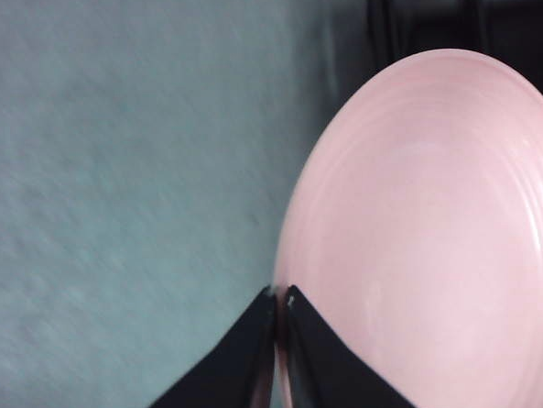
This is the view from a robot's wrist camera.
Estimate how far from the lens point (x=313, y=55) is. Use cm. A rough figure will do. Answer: 39 cm from the camera.
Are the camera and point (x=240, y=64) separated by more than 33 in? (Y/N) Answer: N.
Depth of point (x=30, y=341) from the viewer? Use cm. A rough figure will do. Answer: About 43 cm from the camera.
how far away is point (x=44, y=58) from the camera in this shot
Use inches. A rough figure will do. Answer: I'd say 18 in.
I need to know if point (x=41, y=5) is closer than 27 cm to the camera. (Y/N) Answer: N.
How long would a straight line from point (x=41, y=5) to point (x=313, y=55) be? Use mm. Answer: Best guess: 302 mm.
